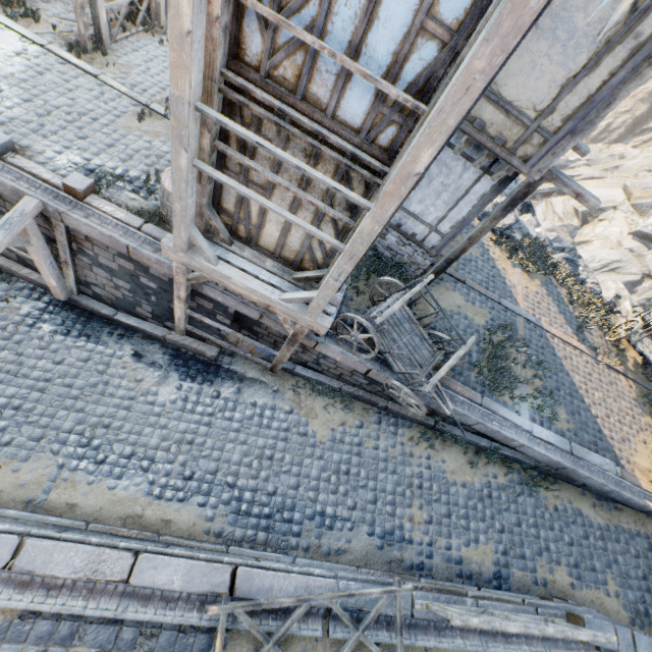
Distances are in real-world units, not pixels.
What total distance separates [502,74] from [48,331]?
11.5 metres

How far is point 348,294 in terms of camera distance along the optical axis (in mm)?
8562

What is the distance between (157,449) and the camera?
25.6ft

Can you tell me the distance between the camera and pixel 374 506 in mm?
8141

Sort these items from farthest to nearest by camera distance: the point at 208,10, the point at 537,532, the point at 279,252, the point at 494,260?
the point at 494,260
the point at 537,532
the point at 279,252
the point at 208,10

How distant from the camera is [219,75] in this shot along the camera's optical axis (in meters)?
4.16

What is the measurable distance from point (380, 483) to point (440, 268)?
606cm

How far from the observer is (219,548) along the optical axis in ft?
22.5

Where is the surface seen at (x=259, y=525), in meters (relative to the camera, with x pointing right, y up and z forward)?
(-1.53, -4.56, 7.46)

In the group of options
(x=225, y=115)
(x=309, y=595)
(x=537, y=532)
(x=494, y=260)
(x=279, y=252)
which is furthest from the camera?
(x=494, y=260)

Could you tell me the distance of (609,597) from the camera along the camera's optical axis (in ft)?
26.8

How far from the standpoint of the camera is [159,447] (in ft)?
25.7

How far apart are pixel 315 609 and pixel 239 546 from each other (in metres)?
2.67

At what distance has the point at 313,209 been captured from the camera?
5652mm

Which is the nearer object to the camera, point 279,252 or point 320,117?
point 320,117

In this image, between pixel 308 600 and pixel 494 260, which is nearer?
pixel 308 600

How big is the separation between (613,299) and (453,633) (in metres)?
13.8

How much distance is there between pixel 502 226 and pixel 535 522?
9957 millimetres

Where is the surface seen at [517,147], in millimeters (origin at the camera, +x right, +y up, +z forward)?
(3495, 3271, 5965)

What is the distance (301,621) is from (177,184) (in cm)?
696

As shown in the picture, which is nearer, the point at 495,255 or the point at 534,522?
the point at 534,522

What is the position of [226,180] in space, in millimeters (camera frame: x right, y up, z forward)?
(-1431, 2091, 4695)

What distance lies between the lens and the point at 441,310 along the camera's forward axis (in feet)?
23.2
